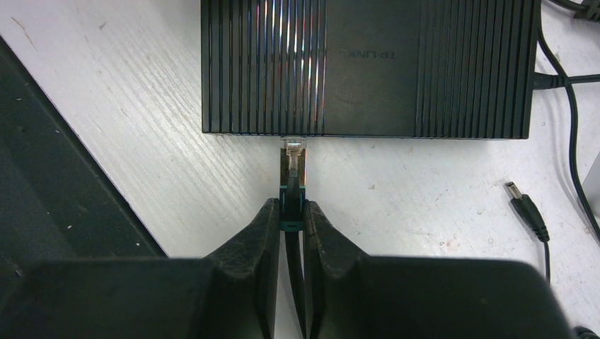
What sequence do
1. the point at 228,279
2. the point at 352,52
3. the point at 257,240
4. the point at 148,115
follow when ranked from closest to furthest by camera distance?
1. the point at 228,279
2. the point at 257,240
3. the point at 352,52
4. the point at 148,115

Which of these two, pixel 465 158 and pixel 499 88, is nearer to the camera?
pixel 499 88

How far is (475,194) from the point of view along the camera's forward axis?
160mm

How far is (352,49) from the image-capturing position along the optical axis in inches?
5.00

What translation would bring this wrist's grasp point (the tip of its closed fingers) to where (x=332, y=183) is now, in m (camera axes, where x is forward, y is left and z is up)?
(0.007, -0.021, 0.011)

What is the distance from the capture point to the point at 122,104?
0.488ft

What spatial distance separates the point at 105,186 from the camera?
152 mm

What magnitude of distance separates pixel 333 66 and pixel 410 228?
0.303ft

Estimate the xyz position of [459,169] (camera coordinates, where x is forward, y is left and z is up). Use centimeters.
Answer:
(15.9, -8.4, 0.0)

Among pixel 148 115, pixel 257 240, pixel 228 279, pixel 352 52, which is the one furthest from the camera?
pixel 148 115

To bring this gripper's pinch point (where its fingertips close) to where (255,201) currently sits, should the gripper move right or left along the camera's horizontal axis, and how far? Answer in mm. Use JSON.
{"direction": "left", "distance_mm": 19}

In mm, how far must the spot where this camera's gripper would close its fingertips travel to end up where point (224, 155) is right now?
42

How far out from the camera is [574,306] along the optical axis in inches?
6.65

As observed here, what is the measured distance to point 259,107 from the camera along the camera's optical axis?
12.8cm

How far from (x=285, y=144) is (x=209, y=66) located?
0.151 feet

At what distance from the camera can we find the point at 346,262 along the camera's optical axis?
2.97 inches

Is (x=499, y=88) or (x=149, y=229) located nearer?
(x=499, y=88)

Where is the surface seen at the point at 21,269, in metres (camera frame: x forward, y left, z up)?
(0.153, 0.139, -0.051)

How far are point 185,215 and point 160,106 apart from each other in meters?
0.06

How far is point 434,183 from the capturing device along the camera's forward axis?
6.26 inches

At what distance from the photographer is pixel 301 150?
0.14m

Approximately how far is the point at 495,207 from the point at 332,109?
10.7 centimetres

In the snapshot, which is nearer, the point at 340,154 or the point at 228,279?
the point at 228,279

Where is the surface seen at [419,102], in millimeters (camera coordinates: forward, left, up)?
(132, -52, 29)

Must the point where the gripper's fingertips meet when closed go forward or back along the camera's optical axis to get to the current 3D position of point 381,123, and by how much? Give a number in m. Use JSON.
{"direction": "back", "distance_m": 0.018}

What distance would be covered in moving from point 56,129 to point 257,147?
9.8 cm

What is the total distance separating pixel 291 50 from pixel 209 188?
7.7 cm
